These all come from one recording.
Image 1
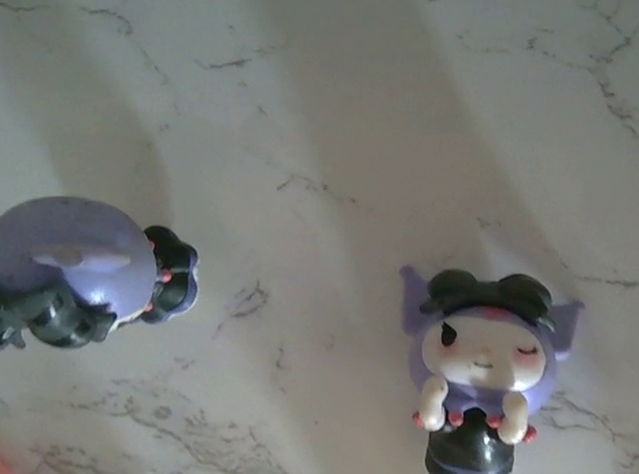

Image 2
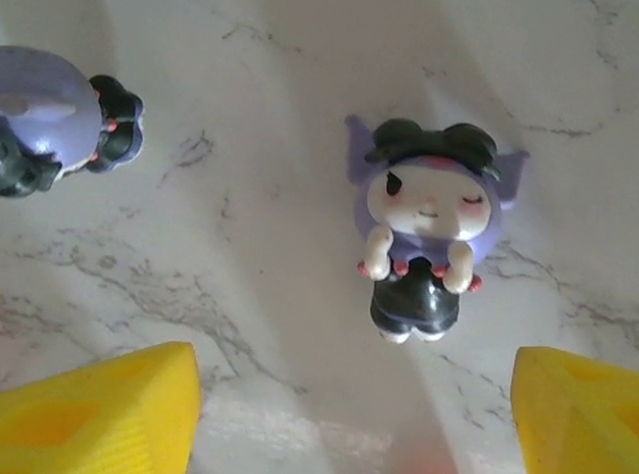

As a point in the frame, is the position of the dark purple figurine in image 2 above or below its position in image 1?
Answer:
above
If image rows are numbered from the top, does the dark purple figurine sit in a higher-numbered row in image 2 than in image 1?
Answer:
no
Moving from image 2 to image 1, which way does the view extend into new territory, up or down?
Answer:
up
